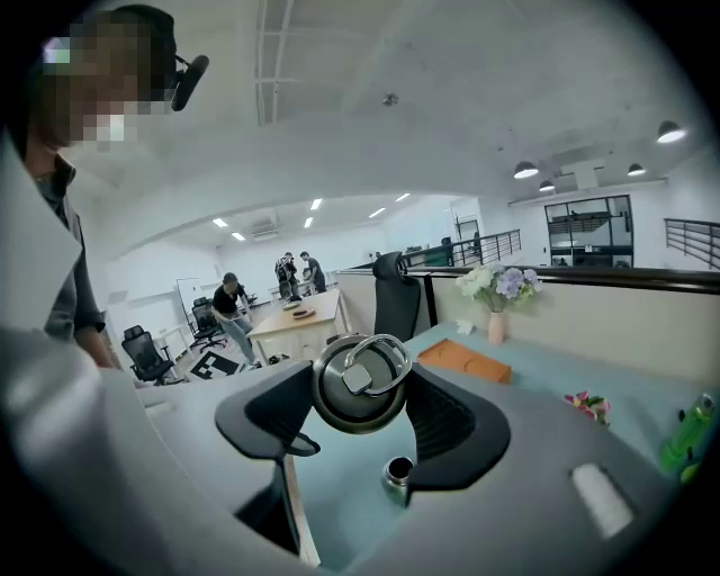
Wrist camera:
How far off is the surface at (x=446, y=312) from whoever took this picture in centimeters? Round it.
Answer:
81
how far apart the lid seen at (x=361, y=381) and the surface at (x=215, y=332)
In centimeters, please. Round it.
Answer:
455
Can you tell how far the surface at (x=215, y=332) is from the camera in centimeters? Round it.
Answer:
302
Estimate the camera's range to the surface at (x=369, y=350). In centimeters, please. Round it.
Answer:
10
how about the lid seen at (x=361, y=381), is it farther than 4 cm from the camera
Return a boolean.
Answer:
true
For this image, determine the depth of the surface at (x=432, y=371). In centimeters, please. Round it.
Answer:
9
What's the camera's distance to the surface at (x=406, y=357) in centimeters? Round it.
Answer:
10
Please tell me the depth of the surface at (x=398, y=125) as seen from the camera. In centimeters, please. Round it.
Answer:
227
